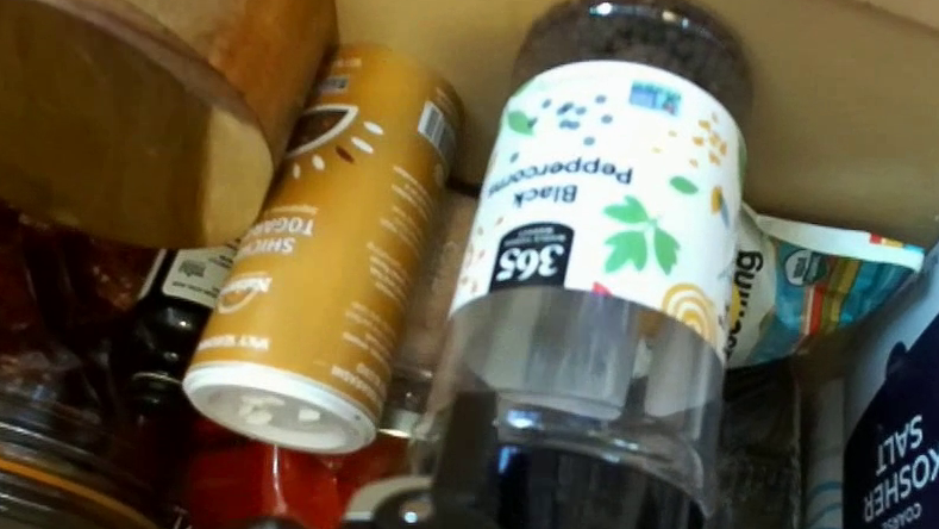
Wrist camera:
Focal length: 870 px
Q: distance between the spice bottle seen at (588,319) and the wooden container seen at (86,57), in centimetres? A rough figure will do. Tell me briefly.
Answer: approx 12 centimeters
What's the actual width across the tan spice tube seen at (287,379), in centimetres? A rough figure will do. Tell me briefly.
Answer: 4 centimeters wide.
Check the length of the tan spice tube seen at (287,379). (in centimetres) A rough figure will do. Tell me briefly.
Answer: It's 12 centimeters long.
